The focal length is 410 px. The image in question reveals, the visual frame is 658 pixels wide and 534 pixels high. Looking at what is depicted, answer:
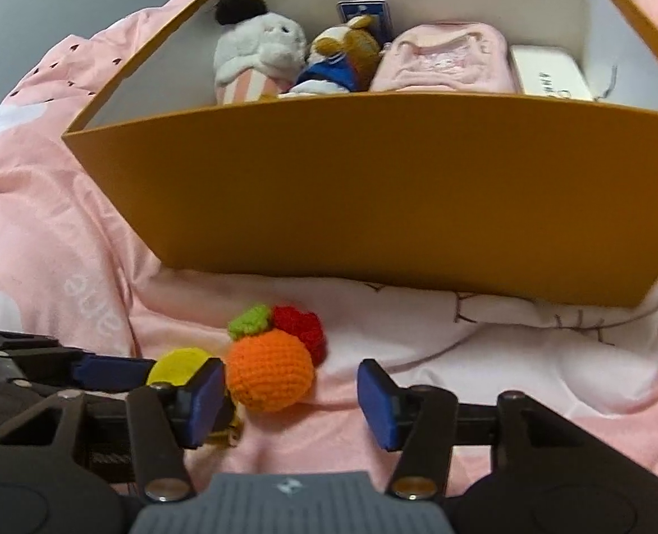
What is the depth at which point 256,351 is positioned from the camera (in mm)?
183

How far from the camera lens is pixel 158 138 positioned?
158 mm

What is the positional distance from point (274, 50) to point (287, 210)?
0.15 meters

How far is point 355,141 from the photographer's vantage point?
0.14m

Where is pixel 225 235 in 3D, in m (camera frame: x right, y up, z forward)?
(-0.053, 0.016, 0.209)

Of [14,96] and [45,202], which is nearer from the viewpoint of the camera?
[45,202]

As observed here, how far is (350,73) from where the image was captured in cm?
25.1

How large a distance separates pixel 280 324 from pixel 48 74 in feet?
1.68

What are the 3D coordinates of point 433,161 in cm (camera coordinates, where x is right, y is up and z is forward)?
(3.6, 3.6, 13.8)

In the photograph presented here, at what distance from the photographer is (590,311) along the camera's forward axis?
7.21 inches

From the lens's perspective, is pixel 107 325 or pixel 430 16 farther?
pixel 430 16

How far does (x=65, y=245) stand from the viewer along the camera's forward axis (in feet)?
0.77

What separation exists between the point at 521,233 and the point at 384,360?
0.09 m

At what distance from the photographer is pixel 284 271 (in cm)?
22.5

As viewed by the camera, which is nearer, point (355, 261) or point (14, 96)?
point (355, 261)

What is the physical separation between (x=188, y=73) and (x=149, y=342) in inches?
7.42

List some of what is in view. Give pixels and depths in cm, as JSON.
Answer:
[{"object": "small bear", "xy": [345, 53], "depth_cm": 25.0}, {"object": "white plush", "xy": [257, 47], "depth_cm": 26.7}, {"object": "pink pouch", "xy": [440, 59], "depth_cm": 24.3}, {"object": "white case", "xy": [549, 73], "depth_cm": 24.4}]

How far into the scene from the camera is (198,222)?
0.671 ft
